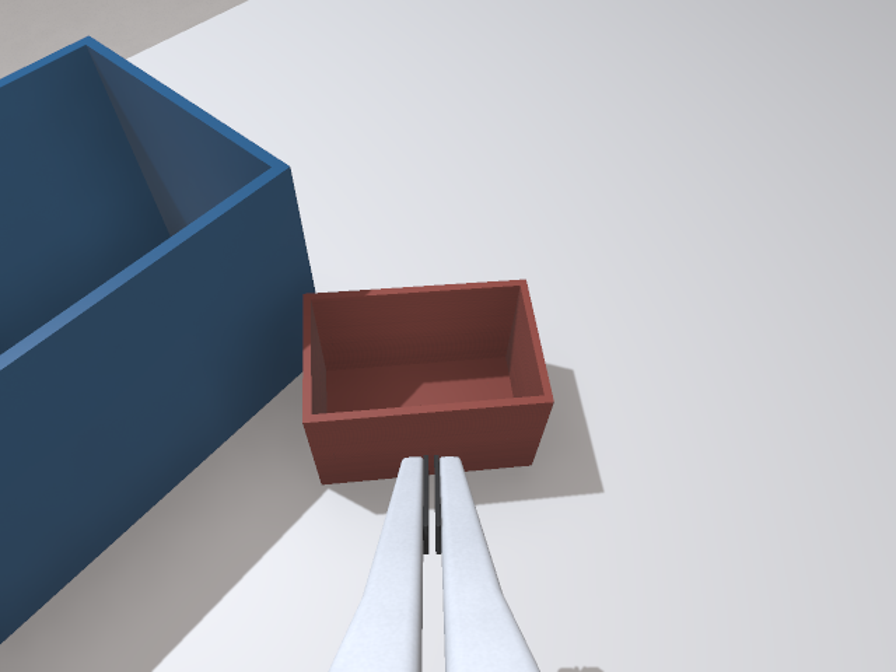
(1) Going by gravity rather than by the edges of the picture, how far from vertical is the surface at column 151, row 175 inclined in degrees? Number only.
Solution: 1
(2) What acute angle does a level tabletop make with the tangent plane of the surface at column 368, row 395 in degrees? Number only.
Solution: 0
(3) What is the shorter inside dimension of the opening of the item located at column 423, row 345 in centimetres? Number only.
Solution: 5.2
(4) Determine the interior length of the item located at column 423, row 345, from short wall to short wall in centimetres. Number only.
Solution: 8.6
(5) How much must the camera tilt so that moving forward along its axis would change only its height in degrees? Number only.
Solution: 34
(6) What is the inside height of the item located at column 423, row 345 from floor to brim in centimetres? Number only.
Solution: 5.5
